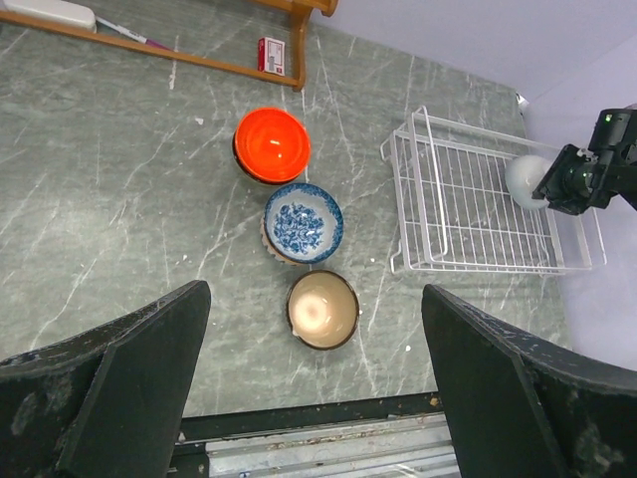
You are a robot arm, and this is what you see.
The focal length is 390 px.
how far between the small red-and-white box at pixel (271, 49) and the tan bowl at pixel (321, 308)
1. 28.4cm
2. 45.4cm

2

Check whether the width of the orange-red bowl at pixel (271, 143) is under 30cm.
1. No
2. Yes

2

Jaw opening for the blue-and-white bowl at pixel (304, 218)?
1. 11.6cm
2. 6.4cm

1

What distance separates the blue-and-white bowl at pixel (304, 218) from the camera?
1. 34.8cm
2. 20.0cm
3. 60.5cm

3

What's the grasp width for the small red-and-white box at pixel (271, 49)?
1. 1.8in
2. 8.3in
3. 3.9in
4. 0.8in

1

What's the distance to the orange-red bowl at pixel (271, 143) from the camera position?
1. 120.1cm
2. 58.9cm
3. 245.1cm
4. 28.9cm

2

